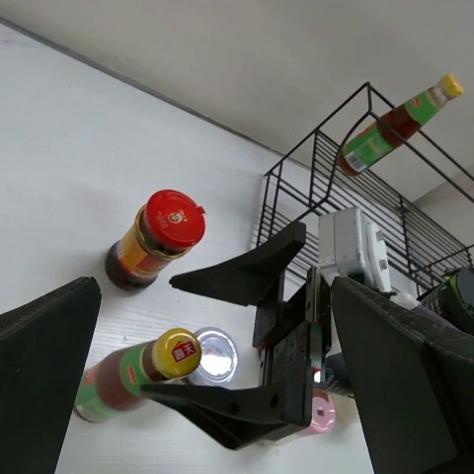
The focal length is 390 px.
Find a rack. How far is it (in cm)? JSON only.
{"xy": [423, 251], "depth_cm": 98.6}
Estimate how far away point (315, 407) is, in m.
0.408
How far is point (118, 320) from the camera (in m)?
0.443
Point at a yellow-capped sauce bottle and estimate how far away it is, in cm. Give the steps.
Position in the image: (377, 140)
Edges: (390, 111), (409, 137)
Size in pixels = √((409 − 390)² + (137 − 111)²) = 32 px
Actual size ≈ 4.6 cm
Distance = focal length × actual size ÷ size in pixels = 390 × 4.6 ÷ 32 = 56.1 cm
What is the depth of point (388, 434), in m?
0.099
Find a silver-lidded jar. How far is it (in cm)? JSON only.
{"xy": [219, 355], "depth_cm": 38.8}
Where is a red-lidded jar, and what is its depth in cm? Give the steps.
Position in the image: (169, 226)
Edges: (134, 222), (172, 259)
Size in pixels = √((172 − 134)² + (259 − 222)²) = 53 px
Actual size ≈ 5.3 cm
Distance = focal length × actual size ÷ size in pixels = 390 × 5.3 ÷ 53 = 39.0 cm
